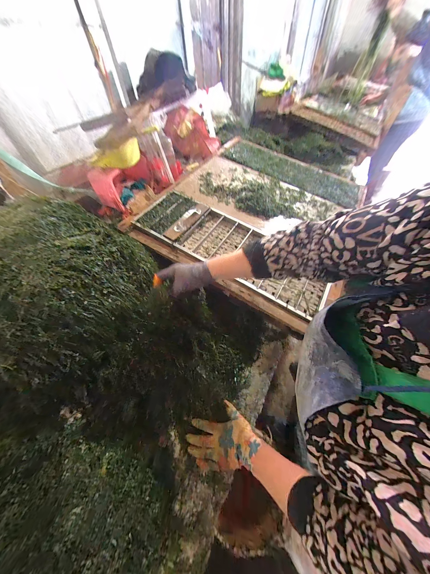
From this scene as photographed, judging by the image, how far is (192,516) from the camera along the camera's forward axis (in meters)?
0.401

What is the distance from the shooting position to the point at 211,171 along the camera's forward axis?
0.912 metres

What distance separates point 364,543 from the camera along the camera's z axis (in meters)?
0.196

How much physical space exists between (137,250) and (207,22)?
1.972 m

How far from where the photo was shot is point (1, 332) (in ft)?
1.354

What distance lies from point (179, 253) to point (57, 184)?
72.3cm

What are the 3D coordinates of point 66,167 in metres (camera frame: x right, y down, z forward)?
(-0.670, -0.537, 0.848)

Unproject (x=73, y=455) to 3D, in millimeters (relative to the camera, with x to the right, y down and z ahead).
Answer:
(-331, 392, 438)

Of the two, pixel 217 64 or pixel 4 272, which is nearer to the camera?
pixel 4 272

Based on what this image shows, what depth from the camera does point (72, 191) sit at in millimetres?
868

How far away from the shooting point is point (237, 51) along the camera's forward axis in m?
1.566

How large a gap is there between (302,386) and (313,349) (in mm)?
61

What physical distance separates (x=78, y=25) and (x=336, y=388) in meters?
1.430

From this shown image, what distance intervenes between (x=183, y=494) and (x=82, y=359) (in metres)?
0.385

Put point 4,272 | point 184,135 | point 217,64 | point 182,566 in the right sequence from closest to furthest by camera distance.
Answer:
point 182,566, point 4,272, point 184,135, point 217,64

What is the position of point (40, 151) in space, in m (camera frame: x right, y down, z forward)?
(-0.731, -0.566, 0.785)

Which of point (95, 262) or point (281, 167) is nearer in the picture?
point (95, 262)

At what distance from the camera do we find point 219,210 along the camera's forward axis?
2.504 feet

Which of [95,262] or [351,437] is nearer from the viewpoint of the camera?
[351,437]

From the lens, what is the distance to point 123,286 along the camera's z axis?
1.811 ft

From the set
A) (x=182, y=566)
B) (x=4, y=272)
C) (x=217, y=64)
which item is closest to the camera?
(x=182, y=566)

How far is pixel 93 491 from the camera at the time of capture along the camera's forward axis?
39.2cm

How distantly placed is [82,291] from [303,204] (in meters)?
0.888
